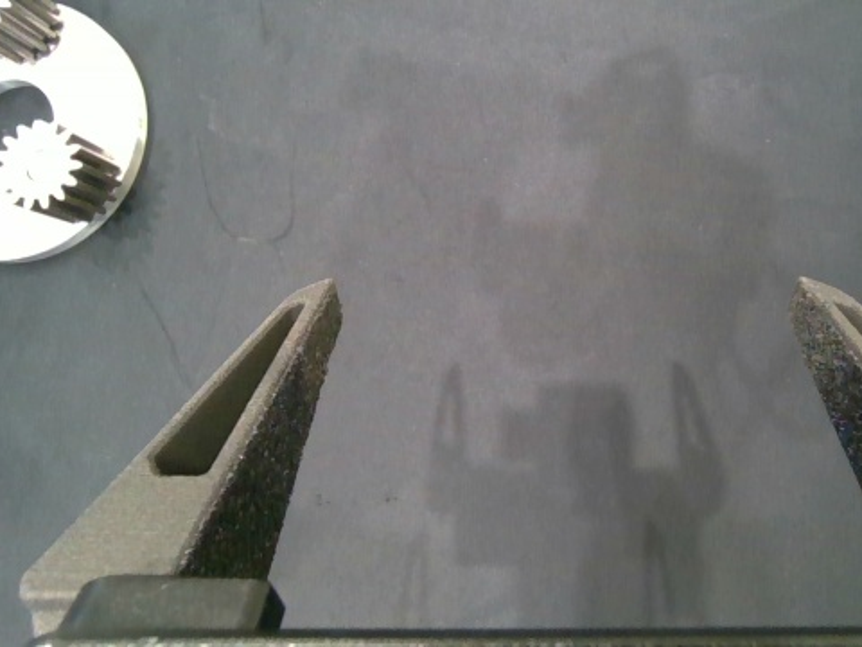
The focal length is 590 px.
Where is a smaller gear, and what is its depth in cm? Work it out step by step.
Position in the image: (58, 177)
Opposite edges: (32, 211), (76, 135)
Apparent span = √((76 − 32)² + (211 − 135)²) = 88 px
Actual span ≈ 4.0 cm
Distance = focal length × actual span / apparent span = 590 × 4.0 / 88 = 26.8 cm
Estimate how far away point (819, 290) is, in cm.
11.8
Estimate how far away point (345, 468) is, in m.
0.277
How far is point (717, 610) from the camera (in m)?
0.257
